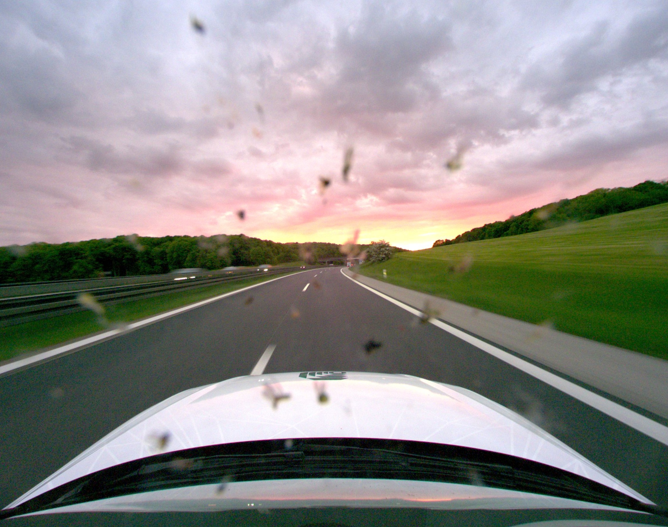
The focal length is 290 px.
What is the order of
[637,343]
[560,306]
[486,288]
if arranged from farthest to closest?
1. [486,288]
2. [560,306]
3. [637,343]

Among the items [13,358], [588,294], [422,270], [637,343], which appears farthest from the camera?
[422,270]

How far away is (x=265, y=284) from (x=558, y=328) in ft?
61.9

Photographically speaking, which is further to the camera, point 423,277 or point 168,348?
point 423,277

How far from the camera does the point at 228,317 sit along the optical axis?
27.2 ft

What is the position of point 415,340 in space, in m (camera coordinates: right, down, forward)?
(1.55, 1.48, 5.73)

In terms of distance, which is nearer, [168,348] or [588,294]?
[168,348]

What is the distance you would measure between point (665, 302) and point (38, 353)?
12.9 metres

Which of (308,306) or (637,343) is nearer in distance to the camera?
(637,343)

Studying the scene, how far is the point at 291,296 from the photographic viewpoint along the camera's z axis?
1329 centimetres

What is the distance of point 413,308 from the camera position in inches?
379

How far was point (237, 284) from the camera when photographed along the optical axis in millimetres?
19940

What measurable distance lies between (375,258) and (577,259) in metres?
41.8

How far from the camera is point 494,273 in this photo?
50.6 ft

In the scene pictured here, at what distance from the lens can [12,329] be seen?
564cm

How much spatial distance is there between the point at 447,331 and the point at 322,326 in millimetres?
2789

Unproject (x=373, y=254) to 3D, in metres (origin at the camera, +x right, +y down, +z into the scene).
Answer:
(7.63, -1.75, 57.69)

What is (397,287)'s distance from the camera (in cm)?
1749

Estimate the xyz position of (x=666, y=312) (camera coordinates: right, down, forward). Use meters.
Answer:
(6.65, 0.98, 6.20)

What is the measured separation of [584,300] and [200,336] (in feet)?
32.1

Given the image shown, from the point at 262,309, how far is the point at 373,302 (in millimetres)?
4117

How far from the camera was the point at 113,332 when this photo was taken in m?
6.36

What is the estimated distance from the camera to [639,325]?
18.2ft
